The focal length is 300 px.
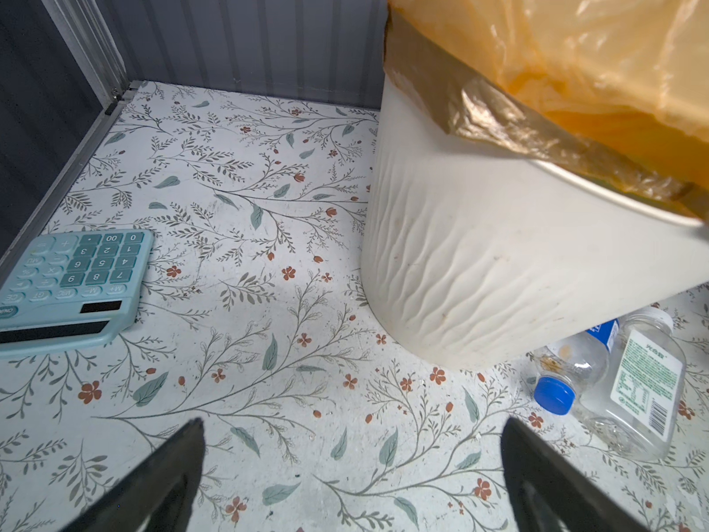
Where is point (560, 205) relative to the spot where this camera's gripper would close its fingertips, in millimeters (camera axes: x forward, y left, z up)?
(28, -85, 74)

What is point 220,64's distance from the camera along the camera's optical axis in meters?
0.512

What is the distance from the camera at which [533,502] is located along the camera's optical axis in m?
0.081

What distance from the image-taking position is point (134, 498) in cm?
6.5

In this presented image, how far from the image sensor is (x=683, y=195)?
114 mm

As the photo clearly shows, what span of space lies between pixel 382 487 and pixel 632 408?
243 mm

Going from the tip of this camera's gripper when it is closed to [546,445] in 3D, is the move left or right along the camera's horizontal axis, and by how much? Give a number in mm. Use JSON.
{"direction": "right", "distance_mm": 53}

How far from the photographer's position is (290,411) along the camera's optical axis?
0.281 metres

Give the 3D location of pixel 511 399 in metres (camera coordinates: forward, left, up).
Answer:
(0.314, -0.164, -0.130)

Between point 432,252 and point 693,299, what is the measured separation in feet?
1.532

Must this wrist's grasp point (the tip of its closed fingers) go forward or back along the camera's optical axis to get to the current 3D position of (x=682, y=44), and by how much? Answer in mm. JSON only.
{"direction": "back", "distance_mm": 21}

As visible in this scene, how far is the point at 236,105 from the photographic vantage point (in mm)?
494

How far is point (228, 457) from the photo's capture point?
25.7 cm

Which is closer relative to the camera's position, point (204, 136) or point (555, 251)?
point (555, 251)

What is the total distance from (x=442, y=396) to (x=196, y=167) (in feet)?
1.371

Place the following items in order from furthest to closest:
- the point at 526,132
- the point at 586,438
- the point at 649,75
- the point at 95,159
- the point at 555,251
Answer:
1. the point at 95,159
2. the point at 586,438
3. the point at 555,251
4. the point at 526,132
5. the point at 649,75

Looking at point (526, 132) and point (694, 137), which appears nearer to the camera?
point (694, 137)

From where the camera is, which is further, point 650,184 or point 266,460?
point 266,460

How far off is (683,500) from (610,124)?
15.35 inches

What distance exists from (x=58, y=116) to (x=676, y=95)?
25.68 inches

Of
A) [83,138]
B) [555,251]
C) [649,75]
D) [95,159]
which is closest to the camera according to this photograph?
[649,75]

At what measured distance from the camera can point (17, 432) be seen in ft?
0.809

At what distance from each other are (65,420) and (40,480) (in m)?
0.040

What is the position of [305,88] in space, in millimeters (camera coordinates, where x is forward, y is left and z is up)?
(546, 89, 303)

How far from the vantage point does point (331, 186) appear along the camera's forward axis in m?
0.434

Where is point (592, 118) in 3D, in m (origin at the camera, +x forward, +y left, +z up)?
(0.097, -0.077, 0.045)

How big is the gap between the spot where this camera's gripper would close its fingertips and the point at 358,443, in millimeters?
208
